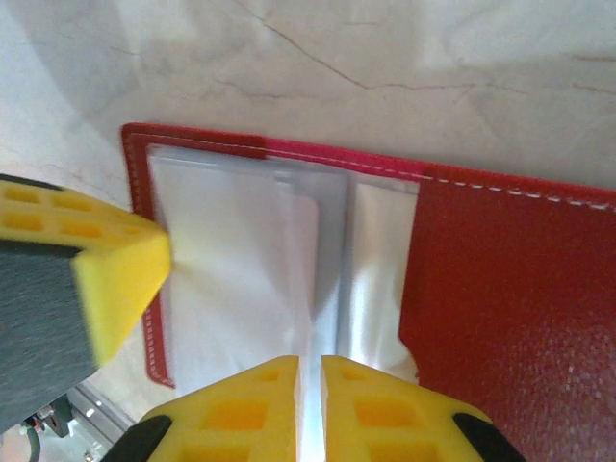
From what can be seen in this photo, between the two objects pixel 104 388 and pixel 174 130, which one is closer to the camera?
pixel 174 130

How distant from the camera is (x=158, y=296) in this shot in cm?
14.4

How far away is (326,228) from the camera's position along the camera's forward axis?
9.4 centimetres

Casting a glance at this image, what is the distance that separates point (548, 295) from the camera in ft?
0.23

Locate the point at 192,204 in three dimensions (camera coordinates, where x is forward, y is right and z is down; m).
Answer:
(0.116, -0.034, -0.009)

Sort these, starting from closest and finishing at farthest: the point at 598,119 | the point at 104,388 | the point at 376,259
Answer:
the point at 598,119 → the point at 376,259 → the point at 104,388

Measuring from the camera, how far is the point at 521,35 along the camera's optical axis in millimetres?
63

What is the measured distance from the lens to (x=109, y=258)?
0.300 ft

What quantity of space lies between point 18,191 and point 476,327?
0.12 metres

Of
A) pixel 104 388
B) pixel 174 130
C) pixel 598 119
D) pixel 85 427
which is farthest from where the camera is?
pixel 85 427

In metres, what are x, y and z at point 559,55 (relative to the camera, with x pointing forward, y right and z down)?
(0.061, 0.042, -0.029)

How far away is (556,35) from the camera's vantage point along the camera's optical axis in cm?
6.0

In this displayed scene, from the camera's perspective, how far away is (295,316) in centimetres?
10.8

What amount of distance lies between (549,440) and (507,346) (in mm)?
23

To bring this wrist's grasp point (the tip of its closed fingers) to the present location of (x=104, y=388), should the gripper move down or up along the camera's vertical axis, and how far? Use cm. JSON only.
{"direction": "down", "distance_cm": 6.2}

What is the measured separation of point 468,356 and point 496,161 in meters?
0.04

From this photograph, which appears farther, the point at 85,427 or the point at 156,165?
the point at 85,427

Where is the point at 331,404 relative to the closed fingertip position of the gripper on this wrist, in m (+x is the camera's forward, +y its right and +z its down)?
(-0.026, 0.003, -0.004)

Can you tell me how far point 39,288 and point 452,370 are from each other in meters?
0.10

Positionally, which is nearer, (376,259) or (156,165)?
(376,259)

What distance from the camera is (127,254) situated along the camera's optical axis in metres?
0.10

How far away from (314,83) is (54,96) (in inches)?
4.76

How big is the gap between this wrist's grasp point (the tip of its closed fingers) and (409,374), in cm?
2.5

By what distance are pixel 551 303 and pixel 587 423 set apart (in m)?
0.03

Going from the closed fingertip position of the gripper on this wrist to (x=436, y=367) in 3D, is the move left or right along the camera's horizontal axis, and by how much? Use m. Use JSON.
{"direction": "right", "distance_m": 0.030}

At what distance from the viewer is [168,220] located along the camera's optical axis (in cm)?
12.4

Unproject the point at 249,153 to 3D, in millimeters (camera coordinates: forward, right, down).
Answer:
(102, -14, -21)
